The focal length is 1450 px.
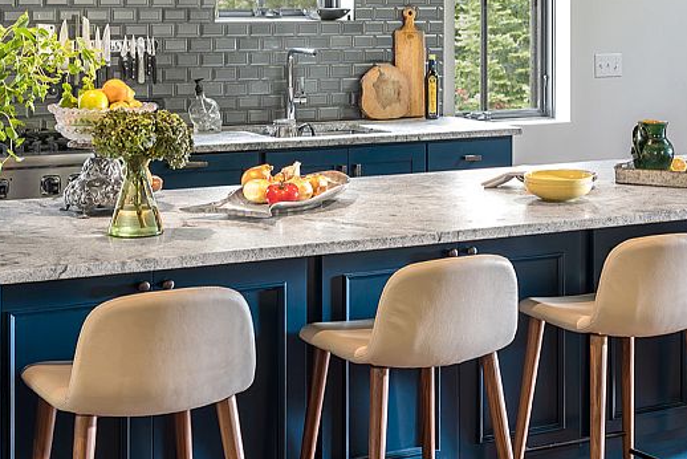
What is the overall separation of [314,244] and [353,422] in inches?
25.2

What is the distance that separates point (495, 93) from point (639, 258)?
12.4 ft

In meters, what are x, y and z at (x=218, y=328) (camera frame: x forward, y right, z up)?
(3.28, -0.27, -0.22)

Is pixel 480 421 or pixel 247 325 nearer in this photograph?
pixel 247 325

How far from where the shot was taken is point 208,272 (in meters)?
3.77

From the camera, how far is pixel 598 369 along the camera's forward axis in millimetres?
3884

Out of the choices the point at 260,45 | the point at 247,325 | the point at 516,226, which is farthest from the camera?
the point at 260,45

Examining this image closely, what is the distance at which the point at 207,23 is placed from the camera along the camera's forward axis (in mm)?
6554

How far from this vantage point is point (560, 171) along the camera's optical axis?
4516mm

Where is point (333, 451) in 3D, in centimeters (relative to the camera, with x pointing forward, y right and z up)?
(405, -2, -61)

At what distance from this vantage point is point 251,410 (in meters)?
3.93

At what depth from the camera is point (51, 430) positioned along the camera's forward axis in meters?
3.47

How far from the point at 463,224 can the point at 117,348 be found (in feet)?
3.79

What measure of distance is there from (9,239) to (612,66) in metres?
4.34

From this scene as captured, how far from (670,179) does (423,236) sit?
3.71 ft

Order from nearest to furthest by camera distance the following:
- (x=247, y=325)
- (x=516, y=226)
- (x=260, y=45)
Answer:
(x=247, y=325)
(x=516, y=226)
(x=260, y=45)

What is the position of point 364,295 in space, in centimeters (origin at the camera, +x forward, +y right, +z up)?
(401, 6, -18)

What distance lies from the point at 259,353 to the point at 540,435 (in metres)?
0.96

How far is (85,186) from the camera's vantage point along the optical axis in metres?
4.09

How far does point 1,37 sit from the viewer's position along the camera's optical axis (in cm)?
409

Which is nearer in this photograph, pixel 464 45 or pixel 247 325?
pixel 247 325

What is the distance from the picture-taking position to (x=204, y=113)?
6365 millimetres

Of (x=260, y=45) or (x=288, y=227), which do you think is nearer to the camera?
(x=288, y=227)
